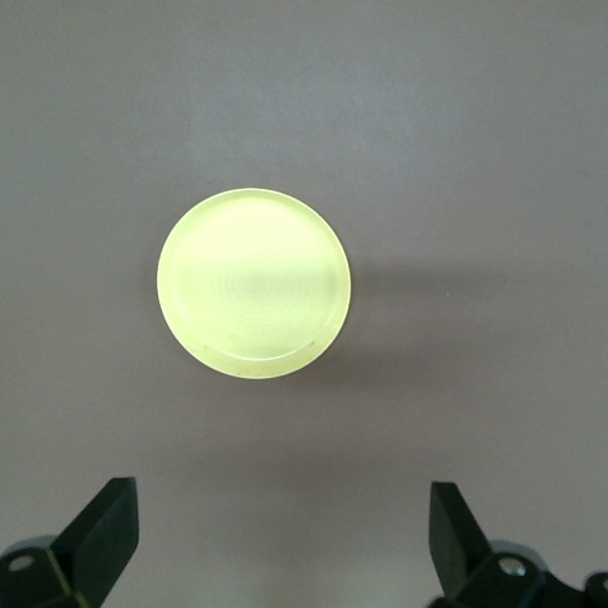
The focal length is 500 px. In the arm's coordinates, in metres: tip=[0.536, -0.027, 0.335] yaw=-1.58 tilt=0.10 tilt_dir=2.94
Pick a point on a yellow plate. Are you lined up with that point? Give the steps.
Yellow plate: pixel (253, 269)
Where the gripper would land: (312, 299)
Gap right in the picture ~ -0.055 m
Gap up in the picture ~ 0.030 m
Picture right, in the arm's axes = (cos(yaw), sin(yaw)) = (cos(-1.58), sin(-1.58)) = (-0.009, -1.000)
Picture up, in the arm's axes = (-sin(yaw), cos(yaw)) = (1.000, -0.009)
Move = gap right * picture right + gap up * picture up = -0.055 * (-0.009, -1.000) + 0.030 * (1.000, -0.009) = (0.030, 0.055) m
Goal = tip + move = (0.536, -0.027) + (0.030, 0.055) = (0.566, 0.028) m
Distance to move = sqrt(0.030**2 + 0.055**2) = 0.063 m
Lined up (within 0.02 m)? 0.063 >= 0.02, so no
